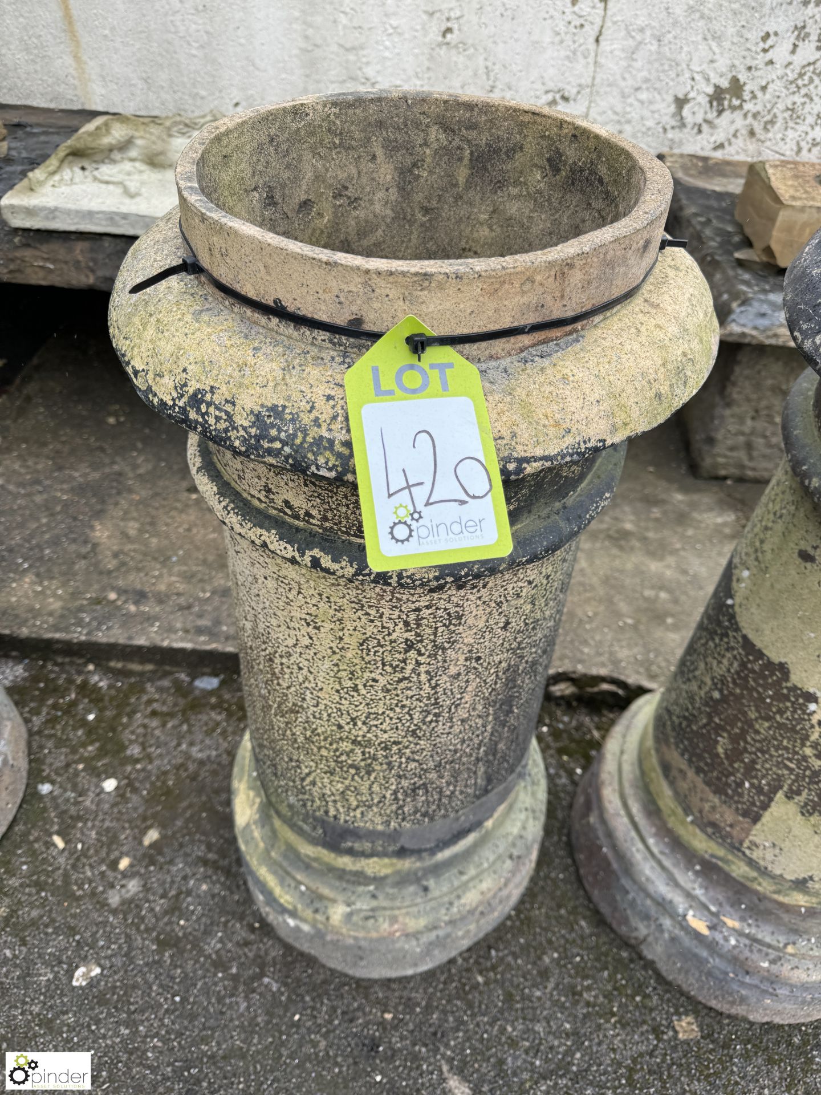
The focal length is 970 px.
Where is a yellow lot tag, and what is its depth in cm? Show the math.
Location: (424, 455)
Opposite edges: (397, 324), (446, 561)
Span in pixels = sqrt((446 - 397)**2 + (561 - 324)**2) = 242 px
Real span ~ 12.8 cm
Depth = focal length * real span / span in pixels = 970 * 12.8 / 242 = 51.3 cm
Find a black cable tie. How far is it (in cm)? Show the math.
Location: (413, 339)
Opposite edges: (128, 290), (628, 299)
Span in pixels = sqrt((628 - 128)**2 + (299 - 290)**2) = 500 px
Real span ~ 29.1 cm
Depth = focal length * real span / span in pixels = 970 * 29.1 / 500 = 56.5 cm
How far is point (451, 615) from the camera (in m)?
0.690
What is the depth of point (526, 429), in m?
0.550
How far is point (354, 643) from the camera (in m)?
0.706
